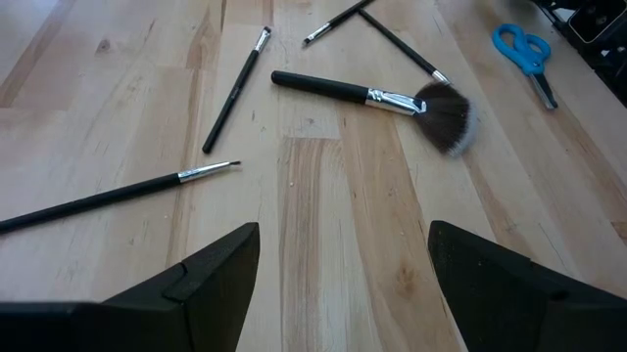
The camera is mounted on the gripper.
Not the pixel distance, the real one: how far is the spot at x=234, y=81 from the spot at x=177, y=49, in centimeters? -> Approx. 5.6 centimeters
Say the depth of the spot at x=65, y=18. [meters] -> Approx. 0.242 meters
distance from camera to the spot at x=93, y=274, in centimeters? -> Approx. 14.6 centimeters
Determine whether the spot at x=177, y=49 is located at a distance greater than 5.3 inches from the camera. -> Yep
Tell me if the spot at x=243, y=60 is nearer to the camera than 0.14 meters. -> Nope
